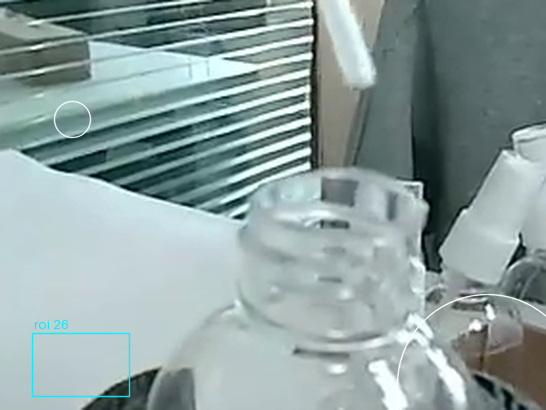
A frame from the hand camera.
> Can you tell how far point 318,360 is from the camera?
Approximately 0.102 metres
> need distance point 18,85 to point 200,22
Approximately 0.257 metres
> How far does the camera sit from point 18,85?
Approximately 0.886 metres
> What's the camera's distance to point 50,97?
Approximately 0.915 metres
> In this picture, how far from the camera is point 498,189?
Approximately 0.272 metres
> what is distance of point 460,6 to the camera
Approximately 0.515 metres
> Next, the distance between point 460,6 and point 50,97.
Approximately 0.523 metres
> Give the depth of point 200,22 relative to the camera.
Approximately 1.057 metres
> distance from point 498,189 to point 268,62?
Approximately 0.902 metres
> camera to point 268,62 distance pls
Approximately 1.152 metres
